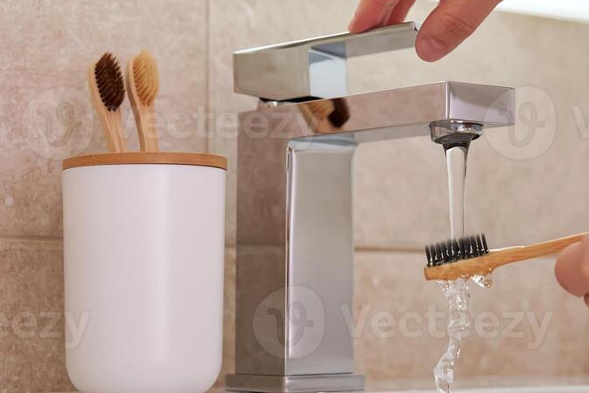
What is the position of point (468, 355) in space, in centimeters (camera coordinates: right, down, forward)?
(14, 13, 88)

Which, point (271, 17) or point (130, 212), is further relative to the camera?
point (271, 17)

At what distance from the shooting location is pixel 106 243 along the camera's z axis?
0.61 metres

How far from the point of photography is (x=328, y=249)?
703 mm

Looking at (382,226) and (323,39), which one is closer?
(323,39)

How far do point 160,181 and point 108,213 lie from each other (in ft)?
0.11

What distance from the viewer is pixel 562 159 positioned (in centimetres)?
93

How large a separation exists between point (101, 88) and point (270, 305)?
0.17 meters

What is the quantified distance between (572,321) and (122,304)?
0.47m

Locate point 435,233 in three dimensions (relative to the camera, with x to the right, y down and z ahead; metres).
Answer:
(0.11, 0.03, 0.86)

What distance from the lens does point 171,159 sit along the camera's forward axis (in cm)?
62

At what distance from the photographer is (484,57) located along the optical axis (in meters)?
0.90

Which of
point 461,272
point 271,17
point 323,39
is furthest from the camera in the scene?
point 271,17

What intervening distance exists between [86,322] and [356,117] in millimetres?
201

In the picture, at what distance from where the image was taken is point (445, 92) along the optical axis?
1.94 ft

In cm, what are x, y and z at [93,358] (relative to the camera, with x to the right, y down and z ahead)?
(-11, 9, 62)

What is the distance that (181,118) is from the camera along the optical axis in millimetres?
756

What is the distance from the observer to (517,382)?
0.80 metres

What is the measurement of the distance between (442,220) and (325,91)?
0.21m

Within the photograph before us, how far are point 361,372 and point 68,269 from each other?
279mm

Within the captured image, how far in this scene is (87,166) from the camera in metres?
0.62

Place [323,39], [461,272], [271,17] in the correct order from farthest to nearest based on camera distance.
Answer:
[271,17]
[323,39]
[461,272]

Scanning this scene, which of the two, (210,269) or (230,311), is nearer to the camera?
(210,269)
